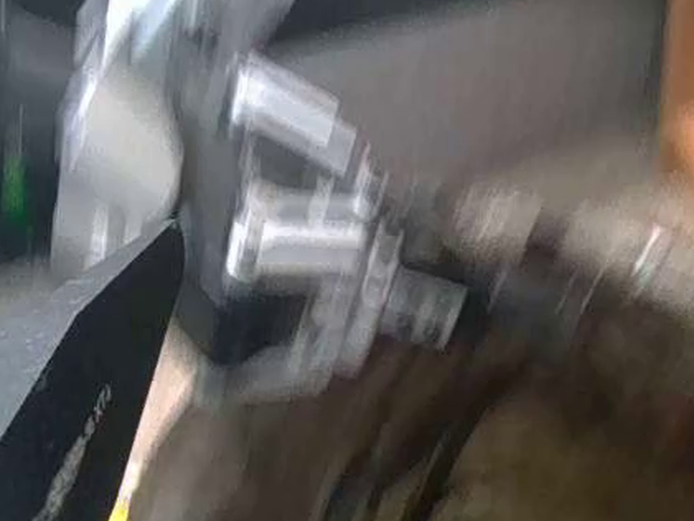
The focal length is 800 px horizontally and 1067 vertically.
Query: Estimate how far the spot at pixel (473, 114) lies from the spot at pixel (576, 20) in the physical scene. Give it in centimeters. Just the number.
Result: 14.5
Query: If I'm looking through this camera, how far away is the spot at pixel (531, 35), in centimeters? Just the number.
Result: 89.5
Query: Give me the depth of the spot at pixel (473, 114). Give it in centimeters. Just the number.
Result: 92.6
Query: What's the depth of the spot at pixel (691, 226) in this frame, in centimeters? Just the number.
Result: 83.9
Query: distance between the spot at pixel (581, 88) and the spot at pixel (691, 226), in centimeters? Just the number.
Result: 19.5
